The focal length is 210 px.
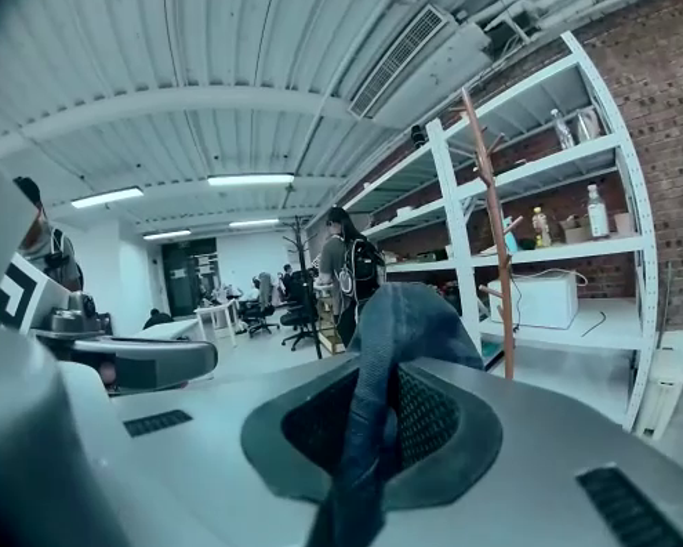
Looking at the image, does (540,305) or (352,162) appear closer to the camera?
(540,305)

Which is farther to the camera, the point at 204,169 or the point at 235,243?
the point at 235,243

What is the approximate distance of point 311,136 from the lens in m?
2.441

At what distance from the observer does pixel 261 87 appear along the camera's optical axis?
149.9 cm

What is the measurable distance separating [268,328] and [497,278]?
14.443 ft

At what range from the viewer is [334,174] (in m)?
3.861

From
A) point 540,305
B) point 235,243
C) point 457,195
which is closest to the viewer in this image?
point 540,305

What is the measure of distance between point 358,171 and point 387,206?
96.1 centimetres

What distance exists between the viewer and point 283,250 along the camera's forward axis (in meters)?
5.197

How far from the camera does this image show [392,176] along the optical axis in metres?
1.698

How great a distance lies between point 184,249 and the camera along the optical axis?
5135 millimetres

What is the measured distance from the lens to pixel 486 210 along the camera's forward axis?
147.2 cm

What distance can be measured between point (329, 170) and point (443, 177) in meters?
2.972

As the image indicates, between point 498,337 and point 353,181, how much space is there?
3.182m

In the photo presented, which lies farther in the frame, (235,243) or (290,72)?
(235,243)

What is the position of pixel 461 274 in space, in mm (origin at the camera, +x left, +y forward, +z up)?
(-748, 1173, -14)

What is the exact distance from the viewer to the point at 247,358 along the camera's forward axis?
9.808 ft

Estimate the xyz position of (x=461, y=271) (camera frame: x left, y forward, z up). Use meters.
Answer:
(-0.747, 1.170, 0.004)

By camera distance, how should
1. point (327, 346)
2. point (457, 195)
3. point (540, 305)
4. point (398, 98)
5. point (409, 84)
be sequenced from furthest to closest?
point (327, 346) → point (398, 98) → point (409, 84) → point (457, 195) → point (540, 305)

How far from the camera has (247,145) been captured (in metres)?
2.465

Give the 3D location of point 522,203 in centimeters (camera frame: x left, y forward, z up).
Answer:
(-135.0, 116.2, 51.6)

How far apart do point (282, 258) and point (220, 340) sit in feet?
7.549

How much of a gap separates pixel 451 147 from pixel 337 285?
1.370 metres
